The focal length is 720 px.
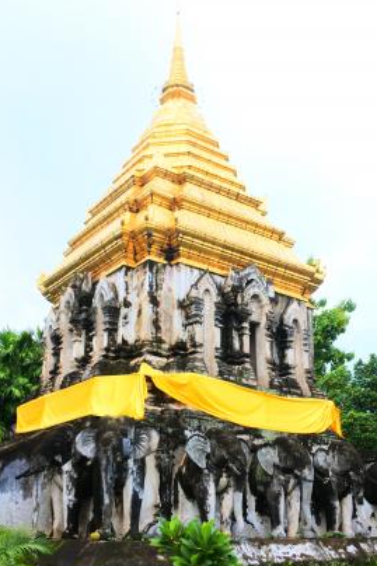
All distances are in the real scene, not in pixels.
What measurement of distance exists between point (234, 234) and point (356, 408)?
382 inches

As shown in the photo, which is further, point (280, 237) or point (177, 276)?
point (280, 237)

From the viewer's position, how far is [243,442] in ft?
48.5

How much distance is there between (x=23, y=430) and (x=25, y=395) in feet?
26.4

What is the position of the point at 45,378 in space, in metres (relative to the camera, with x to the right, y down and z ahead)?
(-3.80, 2.55, 19.26)

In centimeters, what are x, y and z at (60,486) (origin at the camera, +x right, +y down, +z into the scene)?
(-257, 411, 1454)

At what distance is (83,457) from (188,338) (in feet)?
13.1

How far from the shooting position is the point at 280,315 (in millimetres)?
18767

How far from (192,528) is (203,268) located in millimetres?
9588

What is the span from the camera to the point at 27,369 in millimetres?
26726

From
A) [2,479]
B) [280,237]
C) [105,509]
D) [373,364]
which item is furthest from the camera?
[373,364]

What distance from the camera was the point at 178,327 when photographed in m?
16.3

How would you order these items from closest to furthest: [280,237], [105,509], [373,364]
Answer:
[105,509], [280,237], [373,364]

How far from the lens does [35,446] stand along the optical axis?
1401 centimetres

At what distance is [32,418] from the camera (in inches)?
661

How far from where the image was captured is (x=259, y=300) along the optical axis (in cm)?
1769

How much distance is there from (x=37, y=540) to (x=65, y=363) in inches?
397

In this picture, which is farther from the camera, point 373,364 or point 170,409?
point 373,364

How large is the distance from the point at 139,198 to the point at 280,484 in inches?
301

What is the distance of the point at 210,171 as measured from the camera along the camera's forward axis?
20082 mm

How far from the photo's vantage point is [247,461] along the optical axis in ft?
46.9

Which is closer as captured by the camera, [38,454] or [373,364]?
[38,454]

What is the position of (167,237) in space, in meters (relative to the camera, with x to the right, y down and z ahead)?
(-0.49, -1.07, 16.99)
